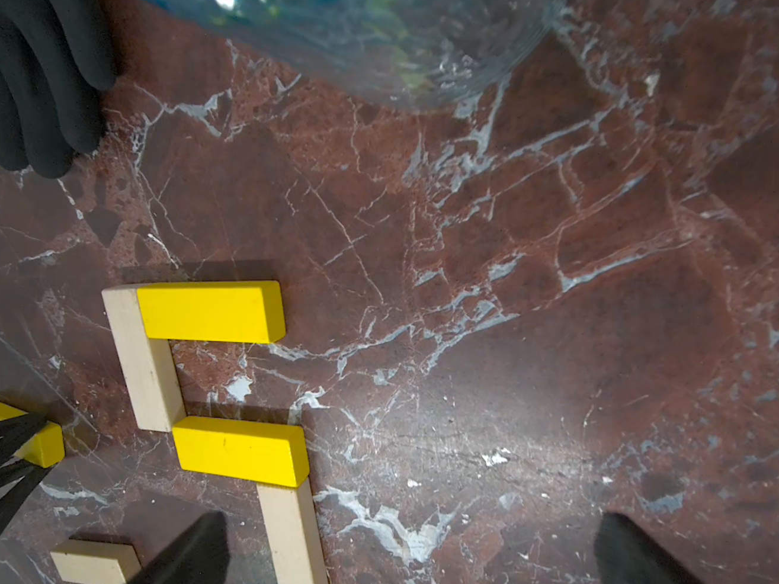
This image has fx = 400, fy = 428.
<question>Is the bright yellow rectangular bar located at x=41, y=451 beyond where the jaws end up after a 290 millimetres advance along their pointing direction?</question>
<answer>No</answer>
<question>Work out how far the yellow block located at x=187, y=310 is from the camera's viewpoint. Reply in plain English.</question>
<answer>That's 227 millimetres.</answer>
<question>How far do I need to slide sideways to line up with the bright yellow rectangular bar located at x=41, y=451? Reply in plain English.</question>
<answer>Just about 294 millimetres left.</answer>
<question>Relative to the gripper, how far over to the left or right is the yellow block located at x=187, y=310? Reply in plain English.</question>
<answer>For the yellow block located at x=187, y=310: 129 millimetres left.</answer>
